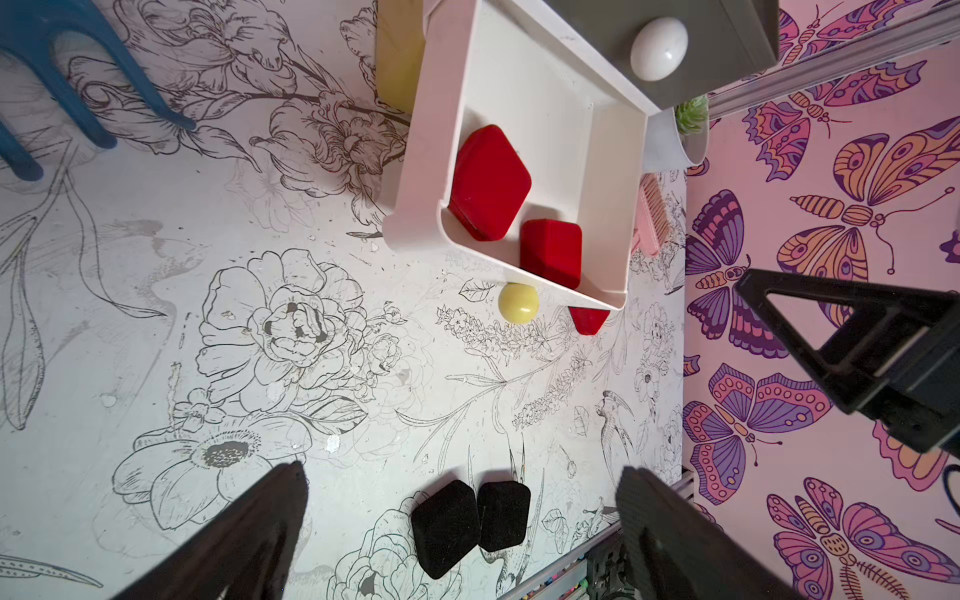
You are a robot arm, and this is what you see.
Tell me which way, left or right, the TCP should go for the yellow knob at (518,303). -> Going by the photo, right.
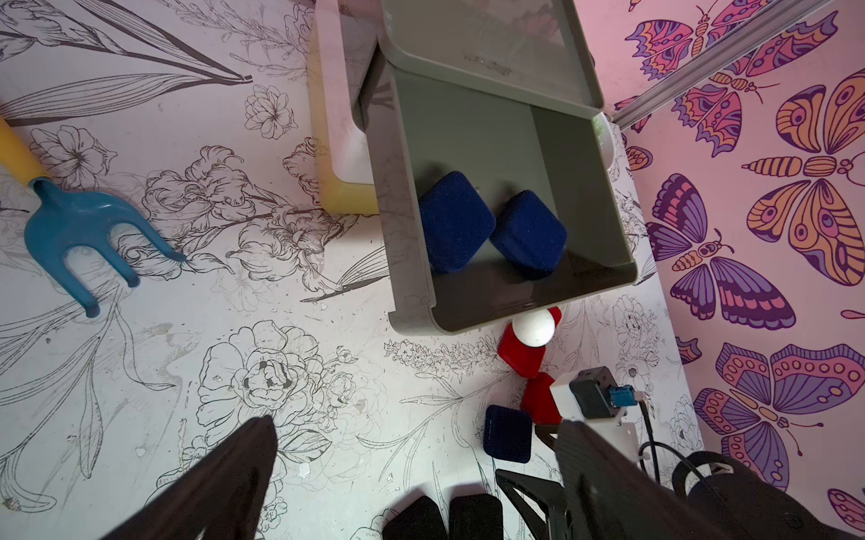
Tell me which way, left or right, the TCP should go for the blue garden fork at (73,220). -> Going by the photo, left.
